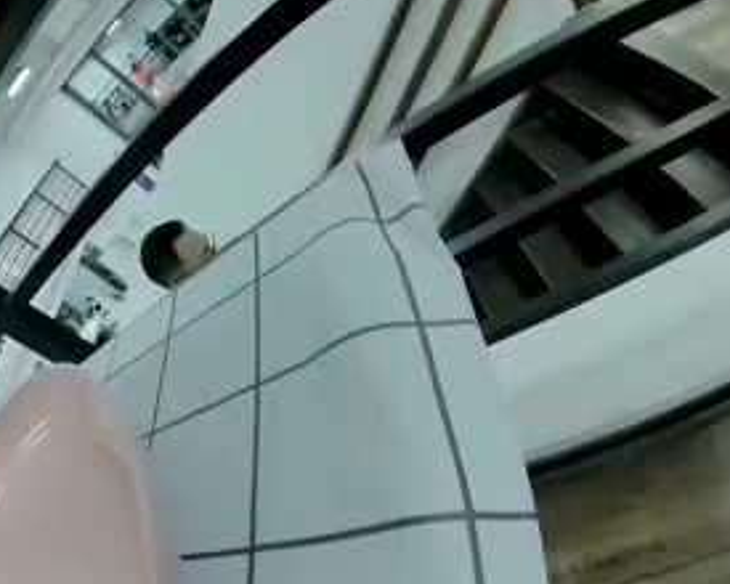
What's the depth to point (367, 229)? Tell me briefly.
Roughly 18.6 cm from the viewpoint.
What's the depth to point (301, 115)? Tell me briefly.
Roughly 176.0 cm from the viewpoint.
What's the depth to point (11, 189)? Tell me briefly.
Roughly 468.4 cm from the viewpoint.
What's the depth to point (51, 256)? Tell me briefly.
Roughly 41.4 cm from the viewpoint.
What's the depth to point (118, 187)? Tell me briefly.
Roughly 39.3 cm from the viewpoint.
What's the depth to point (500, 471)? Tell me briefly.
Roughly 10.7 cm from the viewpoint.
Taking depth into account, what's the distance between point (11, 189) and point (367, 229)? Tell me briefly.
It comes to 706.2 cm.
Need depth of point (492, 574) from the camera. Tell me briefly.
Estimated at 8.6 cm.
